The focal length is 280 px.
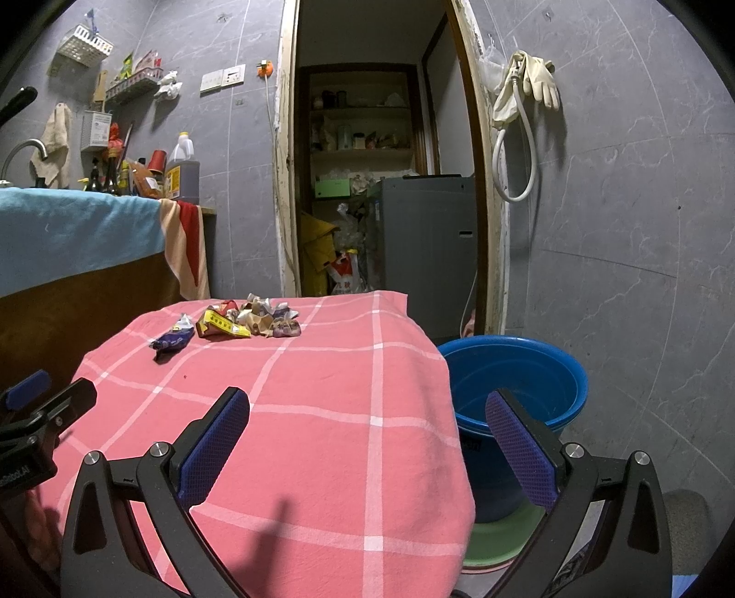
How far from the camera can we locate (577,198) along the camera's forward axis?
1.897 feet

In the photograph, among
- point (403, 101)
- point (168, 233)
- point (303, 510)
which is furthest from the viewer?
point (403, 101)

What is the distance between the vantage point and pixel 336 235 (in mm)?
1852

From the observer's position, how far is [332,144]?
1.878 m

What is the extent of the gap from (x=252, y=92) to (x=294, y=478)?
3.385 feet

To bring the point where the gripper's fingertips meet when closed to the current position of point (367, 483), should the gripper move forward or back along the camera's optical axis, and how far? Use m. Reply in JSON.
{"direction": "forward", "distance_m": 0.019}

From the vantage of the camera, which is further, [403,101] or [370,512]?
[403,101]

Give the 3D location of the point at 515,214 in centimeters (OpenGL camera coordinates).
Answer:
(52.0, 31.7, -83.9)

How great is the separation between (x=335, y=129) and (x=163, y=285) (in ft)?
6.234

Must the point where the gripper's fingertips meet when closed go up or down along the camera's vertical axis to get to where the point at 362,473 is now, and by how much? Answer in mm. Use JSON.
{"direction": "down", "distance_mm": 68}

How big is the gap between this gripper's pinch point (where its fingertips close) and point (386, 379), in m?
0.121

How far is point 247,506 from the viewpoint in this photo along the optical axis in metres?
0.119

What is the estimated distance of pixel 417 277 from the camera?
125.3 cm

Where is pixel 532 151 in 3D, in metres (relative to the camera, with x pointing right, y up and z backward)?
(0.525, 0.487, -0.673)

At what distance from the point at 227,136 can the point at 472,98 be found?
0.895 m

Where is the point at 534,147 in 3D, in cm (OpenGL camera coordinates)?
(52.9, 49.5, -66.3)

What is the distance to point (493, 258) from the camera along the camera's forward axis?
911 millimetres

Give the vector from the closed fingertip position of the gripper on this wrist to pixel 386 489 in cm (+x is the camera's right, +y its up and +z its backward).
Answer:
(1.2, -7.4, -1.6)

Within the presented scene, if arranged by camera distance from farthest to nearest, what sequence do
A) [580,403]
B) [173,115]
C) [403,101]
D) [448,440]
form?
1. [403,101]
2. [173,115]
3. [580,403]
4. [448,440]

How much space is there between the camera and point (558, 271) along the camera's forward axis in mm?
718

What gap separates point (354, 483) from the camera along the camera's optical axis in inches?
5.80

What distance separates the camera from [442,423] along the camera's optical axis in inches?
8.64

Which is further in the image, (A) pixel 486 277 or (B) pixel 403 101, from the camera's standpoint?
(B) pixel 403 101

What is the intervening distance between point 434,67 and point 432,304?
1698mm

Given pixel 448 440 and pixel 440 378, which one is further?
pixel 440 378

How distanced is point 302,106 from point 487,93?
1577 millimetres

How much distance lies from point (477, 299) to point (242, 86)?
1180mm
